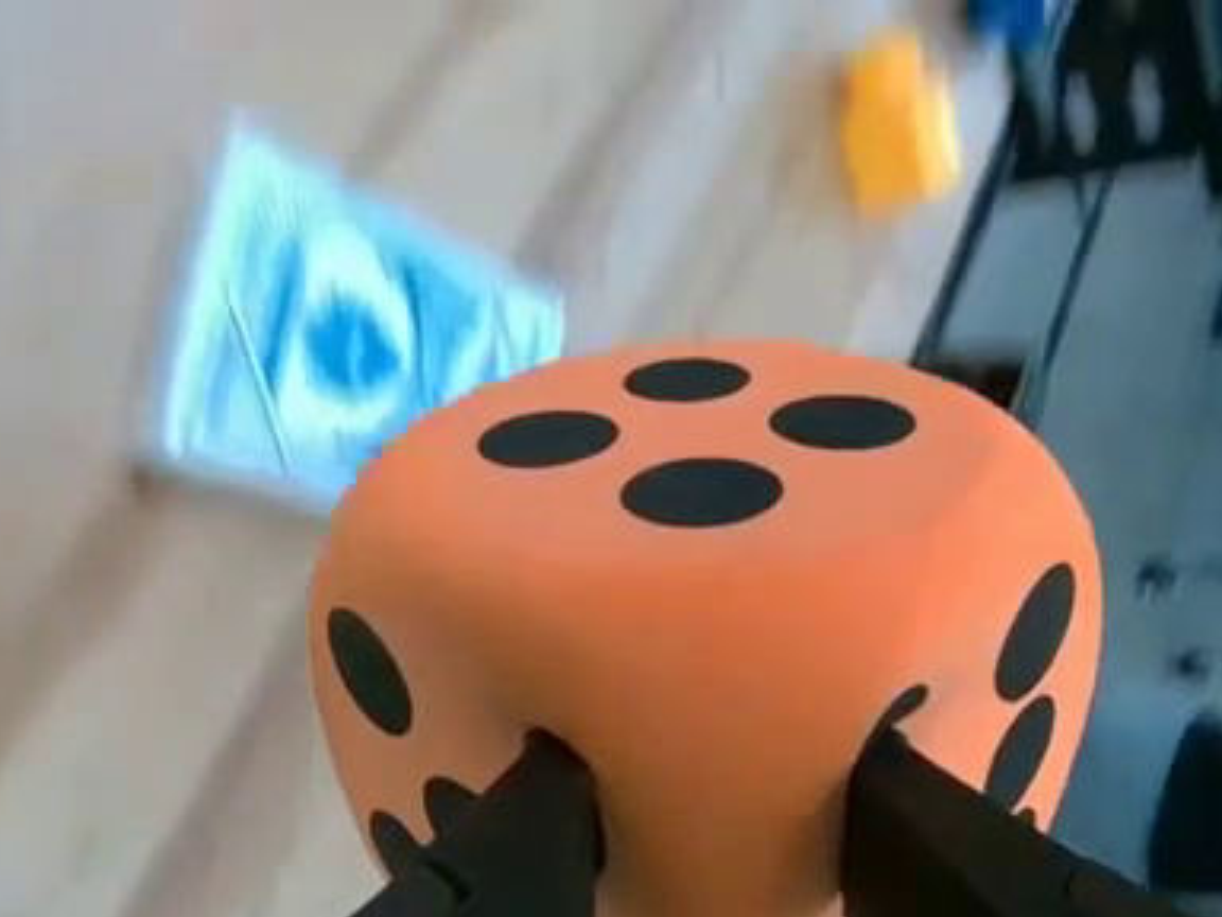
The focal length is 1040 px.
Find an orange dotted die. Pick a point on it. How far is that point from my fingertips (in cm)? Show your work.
Where the fingertips would meet: at (715, 764), depth ~ 11.0 cm
Orange dotted die: at (898, 122), depth ~ 36.6 cm
Forward = object depth - fingertip depth = 36.6 - 11.0 = 25.6 cm
Right of the fingertips ~ 9.0 cm
Down from the fingertips ~ -18.4 cm
Straight-line distance = sqrt(forward**2 + right**2 + down**2) = sqrt(25.6**2 + 9.0**2 + (-18.4)**2) = 32.8 cm
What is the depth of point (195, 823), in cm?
21.3
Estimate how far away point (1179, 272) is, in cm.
328.3
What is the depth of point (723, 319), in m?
0.336
